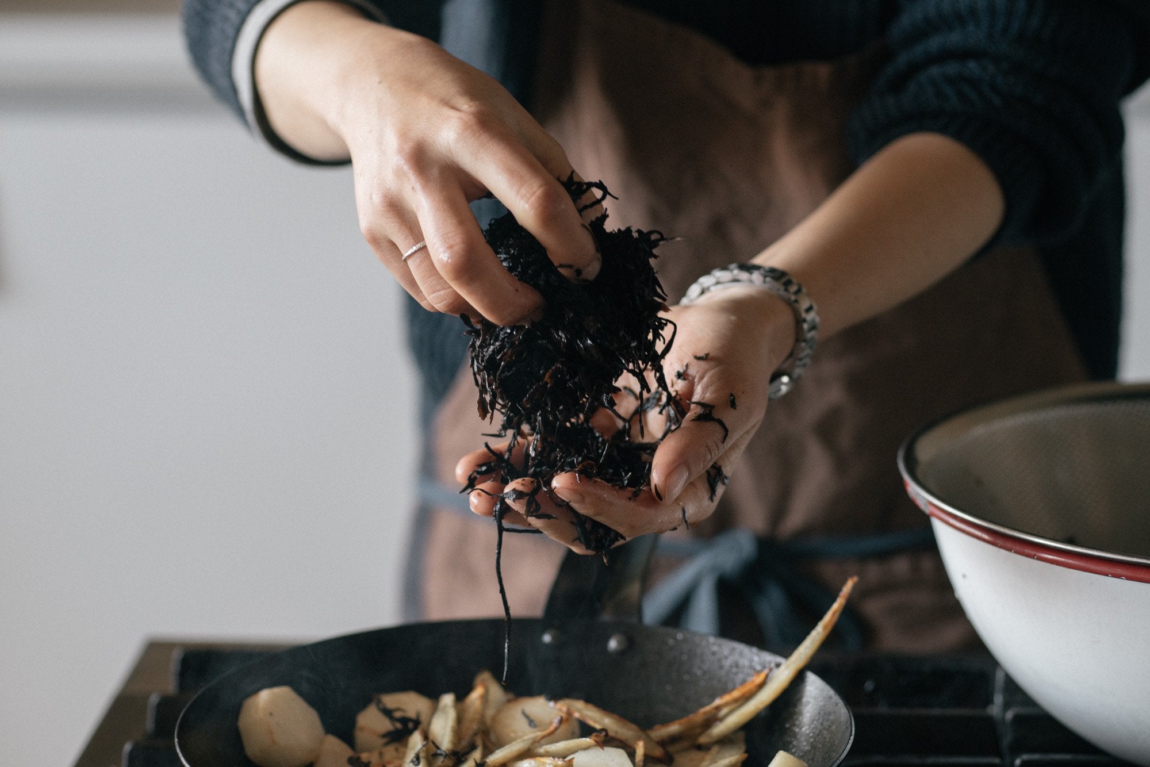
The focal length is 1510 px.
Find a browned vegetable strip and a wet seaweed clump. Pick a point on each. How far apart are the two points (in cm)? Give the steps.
Browned vegetable strip: pixel (781, 672), depth ≈ 74.8 cm
Wet seaweed clump: pixel (574, 364), depth ≈ 75.2 cm
Gap in the image plane ≈ 18.4 cm
Depth gap = 75.2 - 74.8 = 0.4 cm
Total distance = sqrt(gap in the image plane^2 + depth gap^2) = sqrt(18.4^2 + 0.4^2) = 18.4 cm
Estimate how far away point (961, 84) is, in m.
0.971
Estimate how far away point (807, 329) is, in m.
0.885
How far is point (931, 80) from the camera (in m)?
0.987
